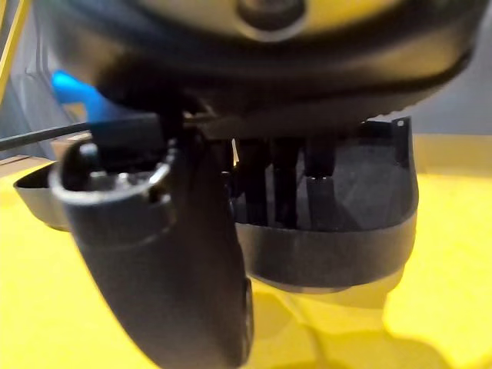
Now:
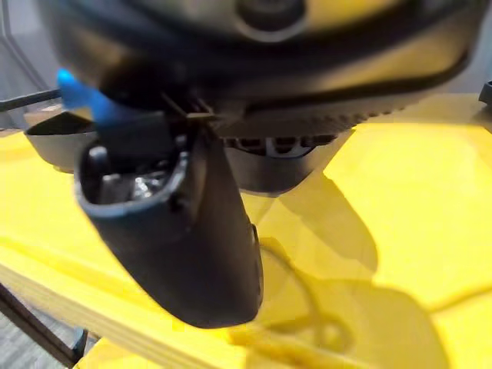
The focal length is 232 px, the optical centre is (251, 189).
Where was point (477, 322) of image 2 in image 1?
out of view
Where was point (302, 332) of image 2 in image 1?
out of view
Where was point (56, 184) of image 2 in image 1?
[37, 251]
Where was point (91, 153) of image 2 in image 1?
on the gripper
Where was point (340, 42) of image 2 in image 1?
on the gripper
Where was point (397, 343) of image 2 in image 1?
out of view
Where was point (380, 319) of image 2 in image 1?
out of view
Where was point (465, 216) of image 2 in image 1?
out of view
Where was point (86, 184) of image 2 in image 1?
on the gripper
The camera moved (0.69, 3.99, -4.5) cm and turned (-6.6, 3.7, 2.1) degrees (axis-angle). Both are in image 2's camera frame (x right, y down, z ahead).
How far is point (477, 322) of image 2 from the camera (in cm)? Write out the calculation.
Match in image 1: out of view, so can't triangulate
Depth: about 9.2 cm
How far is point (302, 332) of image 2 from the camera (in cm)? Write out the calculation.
Match in image 1: out of view, so can't triangulate
Depth: about 9.6 cm
